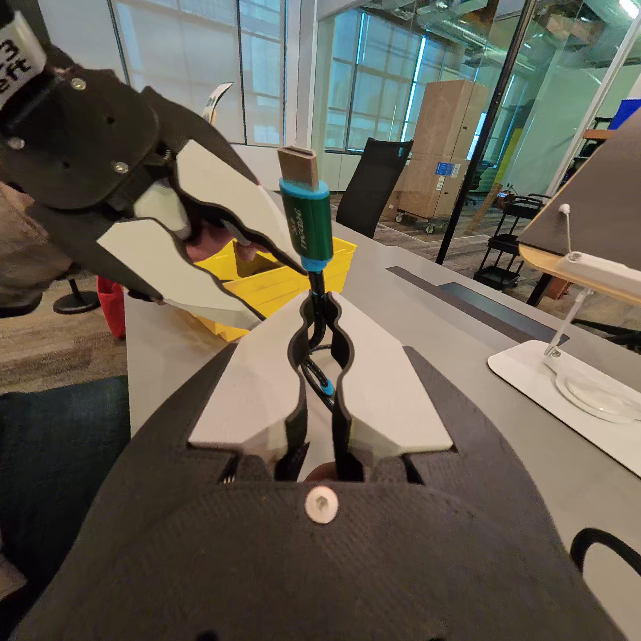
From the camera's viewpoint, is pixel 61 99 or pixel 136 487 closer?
pixel 136 487

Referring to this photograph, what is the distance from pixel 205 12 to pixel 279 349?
18.293 ft

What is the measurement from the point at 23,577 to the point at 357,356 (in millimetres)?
347

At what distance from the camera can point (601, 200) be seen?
13.22 inches

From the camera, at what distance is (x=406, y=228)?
386.8cm

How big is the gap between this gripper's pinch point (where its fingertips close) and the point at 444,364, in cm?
32.6

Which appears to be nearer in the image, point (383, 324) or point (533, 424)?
point (533, 424)

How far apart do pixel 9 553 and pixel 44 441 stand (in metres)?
0.086

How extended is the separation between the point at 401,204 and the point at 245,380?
14.430 feet

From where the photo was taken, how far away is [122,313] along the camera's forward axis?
1319 mm

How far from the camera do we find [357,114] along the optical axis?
495.4cm

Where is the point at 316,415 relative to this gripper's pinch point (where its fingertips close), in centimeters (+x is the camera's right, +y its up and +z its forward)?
(-0.5, -12.4, 15.8)

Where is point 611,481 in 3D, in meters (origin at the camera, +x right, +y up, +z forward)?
(0.300, -0.166, 0.277)

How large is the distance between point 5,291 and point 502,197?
18.412ft

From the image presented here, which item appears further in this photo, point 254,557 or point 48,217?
point 48,217

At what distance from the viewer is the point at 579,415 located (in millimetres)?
343

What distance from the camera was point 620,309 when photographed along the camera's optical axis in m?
2.284

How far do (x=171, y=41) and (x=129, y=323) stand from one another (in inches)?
200.69

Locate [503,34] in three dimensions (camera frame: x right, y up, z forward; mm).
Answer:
(1868, 2920, 2749)

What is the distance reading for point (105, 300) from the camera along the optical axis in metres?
1.256

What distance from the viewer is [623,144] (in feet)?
1.165

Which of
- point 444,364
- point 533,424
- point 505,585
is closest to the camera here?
point 505,585

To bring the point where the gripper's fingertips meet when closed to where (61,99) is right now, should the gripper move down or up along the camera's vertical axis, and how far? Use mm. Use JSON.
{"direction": "up", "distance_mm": 91}

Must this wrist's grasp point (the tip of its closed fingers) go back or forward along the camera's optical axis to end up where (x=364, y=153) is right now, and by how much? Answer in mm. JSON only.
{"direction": "forward", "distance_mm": 1262}

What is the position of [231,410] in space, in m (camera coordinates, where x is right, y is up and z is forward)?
(-0.024, -0.024, 0.072)

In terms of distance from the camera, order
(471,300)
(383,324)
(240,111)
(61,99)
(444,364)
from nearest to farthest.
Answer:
1. (61,99)
2. (444,364)
3. (383,324)
4. (471,300)
5. (240,111)

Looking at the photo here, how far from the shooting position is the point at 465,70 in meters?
4.821
